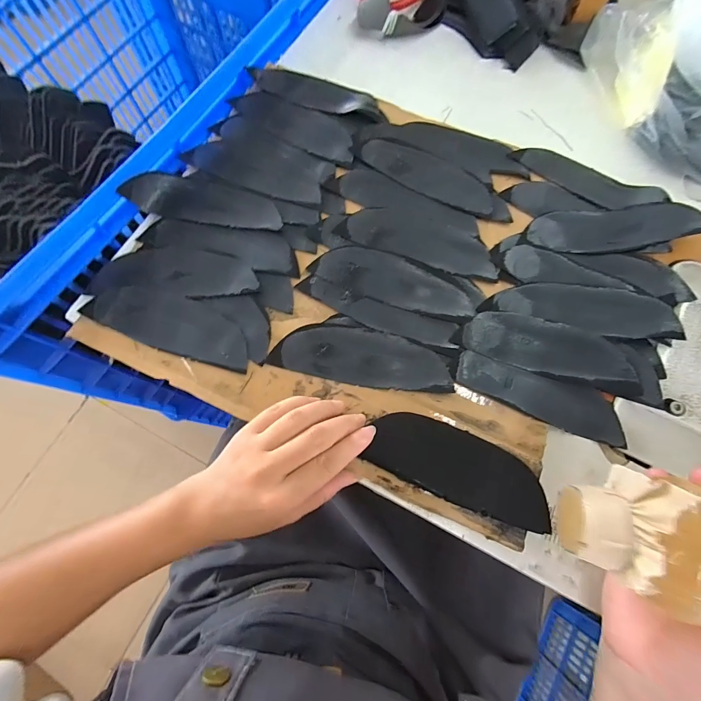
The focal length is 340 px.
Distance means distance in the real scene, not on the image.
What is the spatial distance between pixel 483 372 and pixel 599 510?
125 millimetres

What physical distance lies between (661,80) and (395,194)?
11.46 inches

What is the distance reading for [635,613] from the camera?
0.208m

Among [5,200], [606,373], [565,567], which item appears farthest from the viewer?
[5,200]

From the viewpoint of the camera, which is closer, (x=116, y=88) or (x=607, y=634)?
(x=607, y=634)

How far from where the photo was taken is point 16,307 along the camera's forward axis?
28.2 centimetres

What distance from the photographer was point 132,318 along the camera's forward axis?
29.2 cm

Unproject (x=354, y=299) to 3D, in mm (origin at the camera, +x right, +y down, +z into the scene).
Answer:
(4, -44, 300)

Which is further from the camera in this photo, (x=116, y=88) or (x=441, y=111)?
(x=116, y=88)

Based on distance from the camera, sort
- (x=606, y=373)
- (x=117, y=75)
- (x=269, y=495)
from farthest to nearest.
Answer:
1. (x=117, y=75)
2. (x=606, y=373)
3. (x=269, y=495)

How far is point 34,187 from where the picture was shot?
0.360m

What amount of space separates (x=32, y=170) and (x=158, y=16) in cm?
57.6

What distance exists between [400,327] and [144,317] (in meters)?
0.218

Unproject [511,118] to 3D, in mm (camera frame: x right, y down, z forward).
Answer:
(175, -252, 373)

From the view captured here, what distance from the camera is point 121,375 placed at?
1.448 feet

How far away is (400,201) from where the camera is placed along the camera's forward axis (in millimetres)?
326

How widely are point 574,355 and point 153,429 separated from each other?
3.912 feet

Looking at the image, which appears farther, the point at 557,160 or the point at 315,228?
the point at 557,160

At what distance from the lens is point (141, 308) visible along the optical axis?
0.294 metres

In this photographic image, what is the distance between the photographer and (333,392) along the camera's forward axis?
280mm

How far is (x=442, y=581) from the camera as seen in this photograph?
39.5 centimetres

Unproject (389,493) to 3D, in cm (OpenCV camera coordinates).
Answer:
(2.9, 10.8, 26.2)
